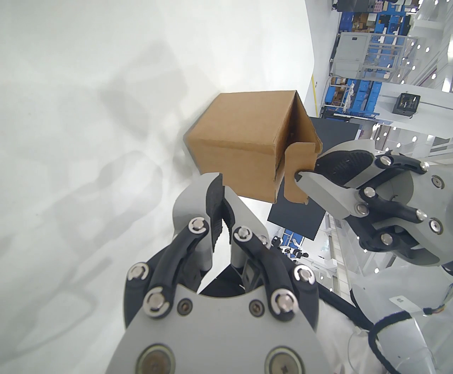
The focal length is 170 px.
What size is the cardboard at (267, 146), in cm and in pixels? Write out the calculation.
Physical size ≈ 12.1 cm
Edge pixels: (188, 145), (321, 147)
Size in pixels = √((321 - 188)² + (147 - 145)²) = 133 px
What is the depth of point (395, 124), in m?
5.55
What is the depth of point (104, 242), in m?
0.13
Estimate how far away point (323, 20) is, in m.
2.74
